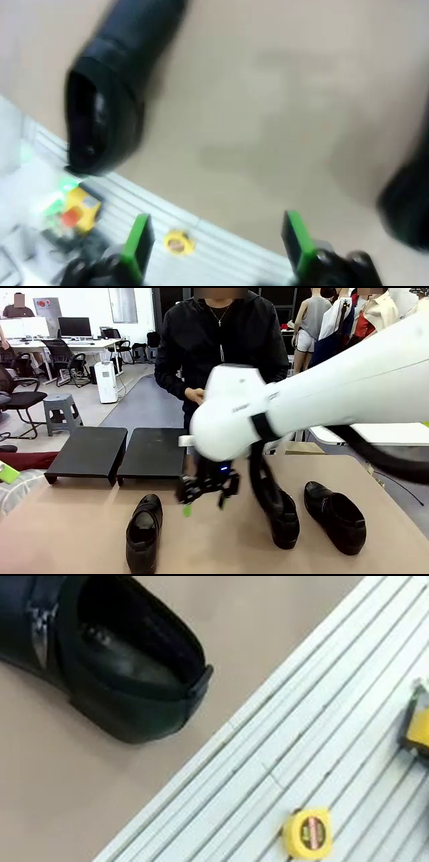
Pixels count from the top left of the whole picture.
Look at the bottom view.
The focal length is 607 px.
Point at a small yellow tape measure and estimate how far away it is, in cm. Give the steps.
Location: (309, 835)
Edge pixels: (307, 807), (307, 859)
Apparent span = 859 − 807 = 52 px
True span ≈ 5.9 cm
Distance = focal length × true span ÷ apparent span = 607 × 5.9 ÷ 52 = 68.9 cm
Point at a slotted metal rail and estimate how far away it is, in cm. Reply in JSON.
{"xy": [260, 767], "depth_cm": 68.5}
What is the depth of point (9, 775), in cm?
43.8
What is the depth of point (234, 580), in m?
0.540
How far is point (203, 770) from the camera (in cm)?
65.7
